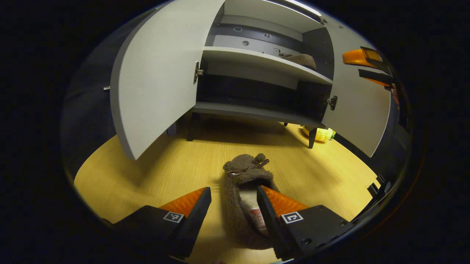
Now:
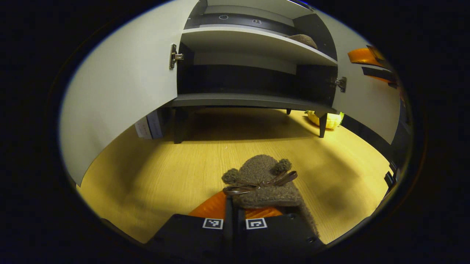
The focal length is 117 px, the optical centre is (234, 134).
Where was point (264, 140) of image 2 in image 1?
[259, 145]
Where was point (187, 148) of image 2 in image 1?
[197, 145]
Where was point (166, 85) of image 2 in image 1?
[189, 96]
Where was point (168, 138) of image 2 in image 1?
[181, 135]
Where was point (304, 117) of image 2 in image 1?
[299, 129]
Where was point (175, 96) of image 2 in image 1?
[194, 104]
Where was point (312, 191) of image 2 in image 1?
[292, 187]
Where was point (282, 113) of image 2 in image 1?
[279, 124]
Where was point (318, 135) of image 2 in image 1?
[307, 145]
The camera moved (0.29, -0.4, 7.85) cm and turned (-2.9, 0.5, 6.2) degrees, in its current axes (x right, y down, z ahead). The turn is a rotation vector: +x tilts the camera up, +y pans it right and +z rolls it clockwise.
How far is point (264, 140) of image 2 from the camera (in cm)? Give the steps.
In image 1: (259, 145)
Lens distortion: small
Without the rotation = (259, 145) rotated by (2.9, -0.5, -6.2) degrees = (259, 136)
Shift in x = 259 - 264 = -5 px, too small to triangulate
Estimated depth: about 31.9 cm
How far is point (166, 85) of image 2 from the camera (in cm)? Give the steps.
In image 1: (189, 96)
Lens distortion: too large to triangulate
Estimated depth: about 15.9 cm
